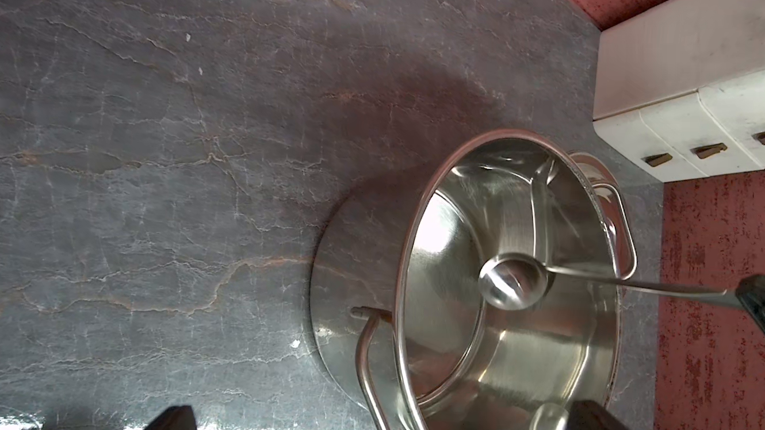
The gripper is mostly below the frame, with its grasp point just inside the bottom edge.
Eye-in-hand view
how far do the fingers have to go forward to get to the ladle
A. 0.57 metres
B. 0.29 metres
Answer: B. 0.29 metres
Does the ladle appear on the left or right relative to the tool tip?
A. left
B. right
Answer: B. right
